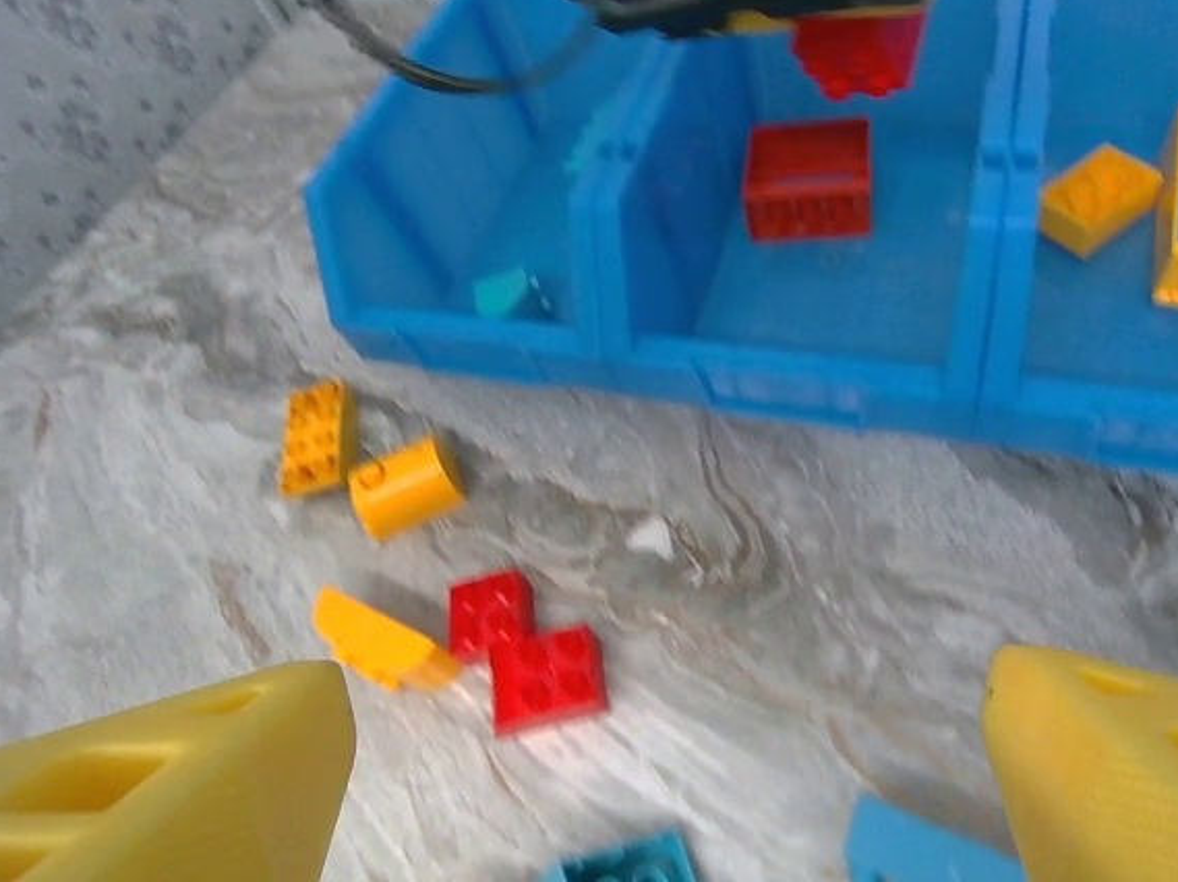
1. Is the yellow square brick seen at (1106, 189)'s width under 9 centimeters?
yes
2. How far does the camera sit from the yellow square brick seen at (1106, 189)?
The depth is 37.9 centimeters.
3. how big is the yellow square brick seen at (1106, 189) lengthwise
It measures roughly 5.5 centimeters.
